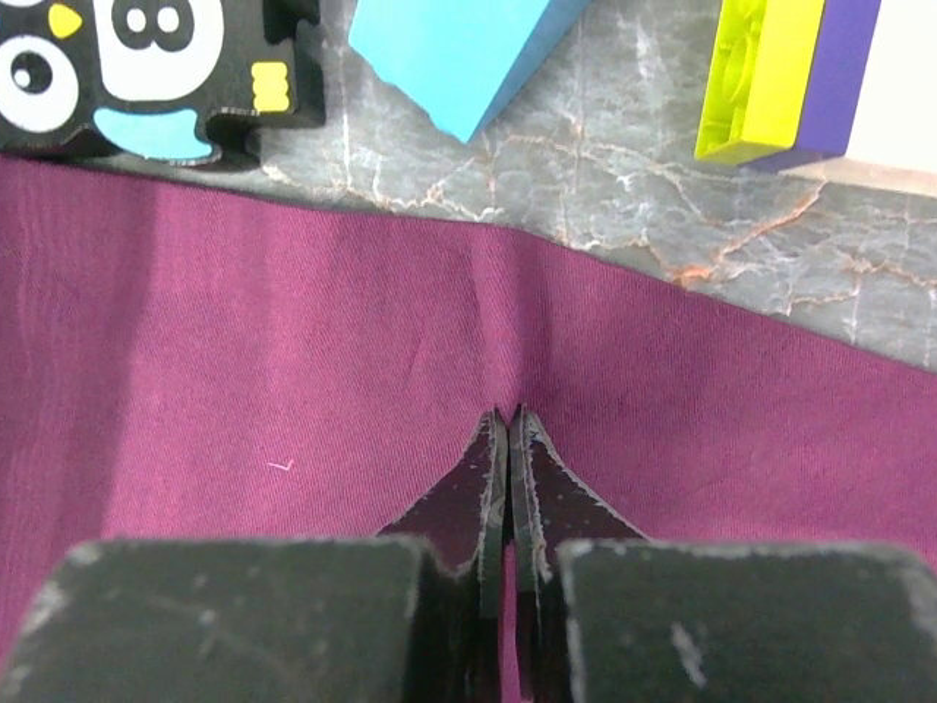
How far from the camera would you say the owl-printed block at (148, 79) is, in meters? Round it. -> 0.13 m.
Estimate how far the blue block at (458, 51) sits to the left or right of the gripper tips. Use meters. Round it. -> Left by 0.01 m.
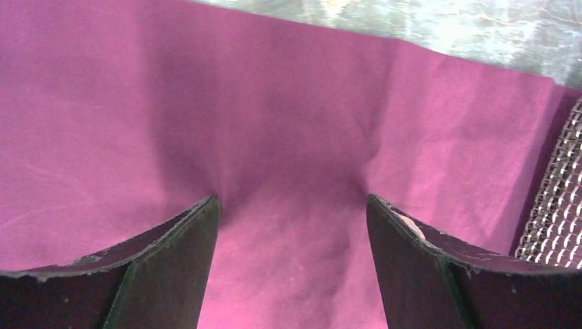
How far from the camera would you say the purple cloth at (176, 101) is, in meters? Round it. -> 0.13 m.
Estimate how far the purple cloth at (176, 101) sits to the left or right of the gripper tips. Use meters. Round it. -> Left by 0.05 m.
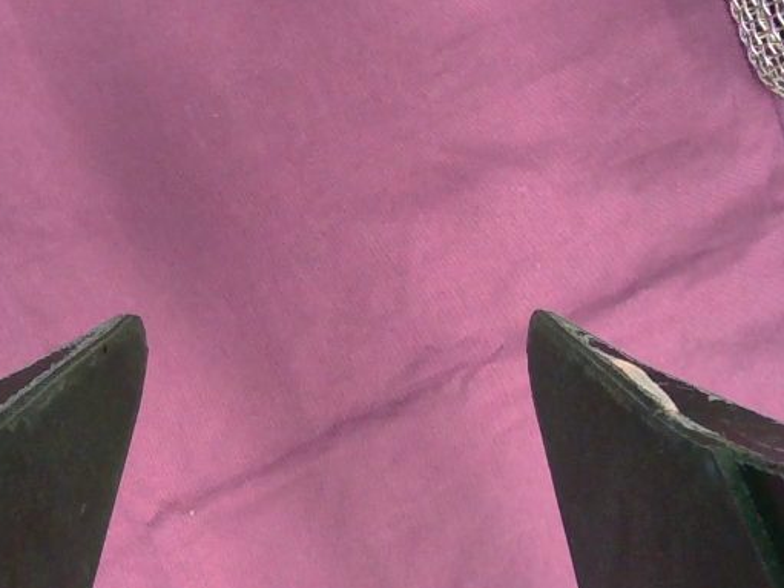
How far from the camera would you say the purple cloth at (324, 118) is, in meters? Round it. -> 0.25 m.
